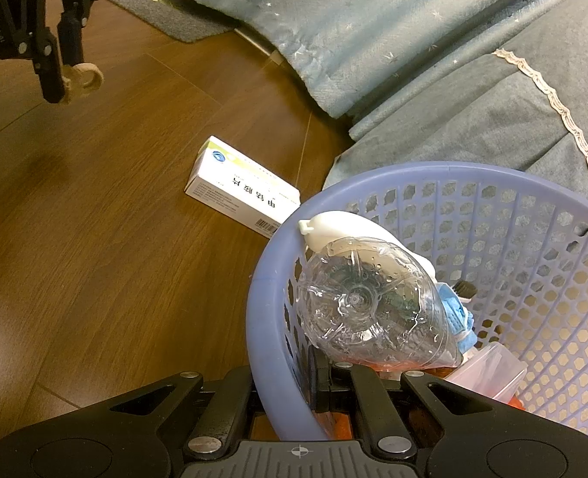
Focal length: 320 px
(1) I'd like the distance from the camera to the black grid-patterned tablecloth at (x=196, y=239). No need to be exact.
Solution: The camera can't see the black grid-patterned tablecloth from here.
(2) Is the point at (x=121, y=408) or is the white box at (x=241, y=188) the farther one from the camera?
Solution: Between the point at (x=121, y=408) and the white box at (x=241, y=188), the object deeper in the scene is the white box at (x=241, y=188).
